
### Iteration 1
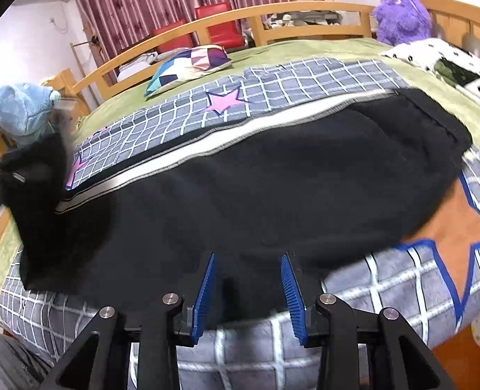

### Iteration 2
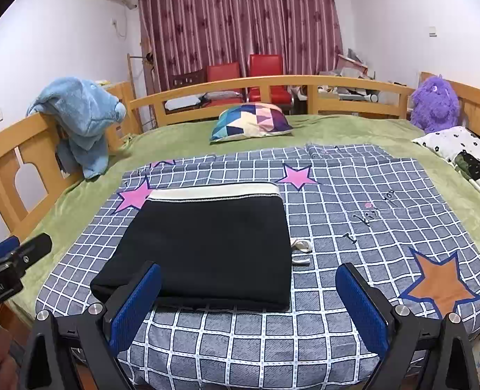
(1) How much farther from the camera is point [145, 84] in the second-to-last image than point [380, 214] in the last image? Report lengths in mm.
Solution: 541
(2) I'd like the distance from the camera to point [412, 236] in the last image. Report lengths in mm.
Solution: 335
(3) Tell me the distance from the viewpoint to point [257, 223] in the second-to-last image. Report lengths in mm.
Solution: 193
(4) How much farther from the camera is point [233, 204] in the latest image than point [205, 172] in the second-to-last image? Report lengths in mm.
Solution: 152
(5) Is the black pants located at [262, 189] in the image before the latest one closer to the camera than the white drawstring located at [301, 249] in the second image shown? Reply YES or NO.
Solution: YES
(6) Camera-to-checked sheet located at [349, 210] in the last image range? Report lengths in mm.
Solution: 442
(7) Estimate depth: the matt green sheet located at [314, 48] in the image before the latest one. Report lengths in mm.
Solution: 770
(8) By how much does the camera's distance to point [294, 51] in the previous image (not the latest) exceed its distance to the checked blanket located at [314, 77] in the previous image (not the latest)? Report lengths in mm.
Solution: 330
